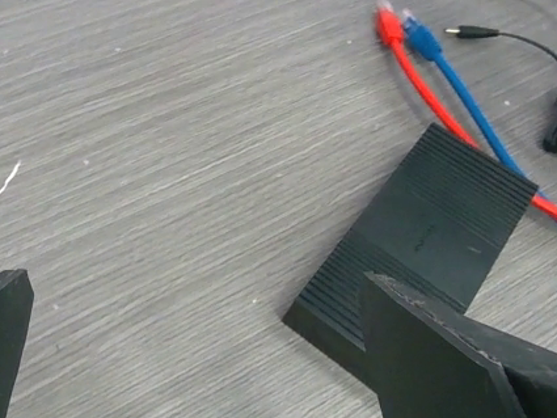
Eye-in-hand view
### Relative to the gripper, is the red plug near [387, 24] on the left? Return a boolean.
False

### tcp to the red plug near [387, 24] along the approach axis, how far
About 0.258 meters.

